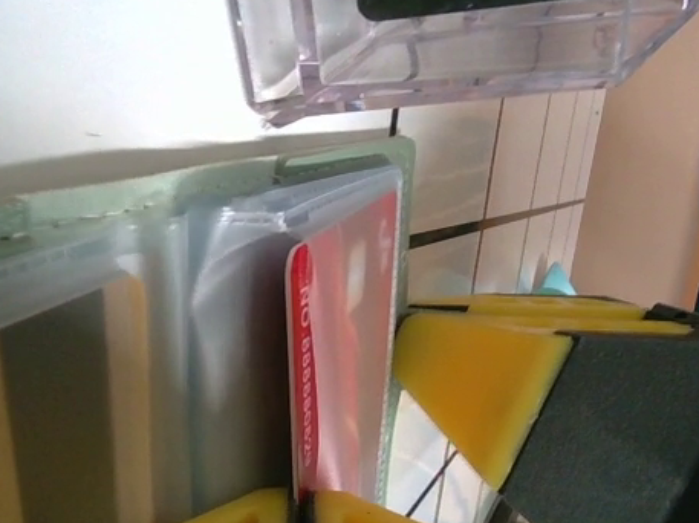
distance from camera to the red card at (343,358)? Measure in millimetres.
about 99 millimeters
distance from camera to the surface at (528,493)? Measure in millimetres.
about 125 millimeters
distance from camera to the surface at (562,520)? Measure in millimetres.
about 125 millimeters
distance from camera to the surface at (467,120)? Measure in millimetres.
about 189 millimeters
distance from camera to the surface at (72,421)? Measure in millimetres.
about 60 millimeters
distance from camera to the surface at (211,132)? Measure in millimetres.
about 80 millimeters
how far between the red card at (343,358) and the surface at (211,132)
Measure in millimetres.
about 42 millimeters
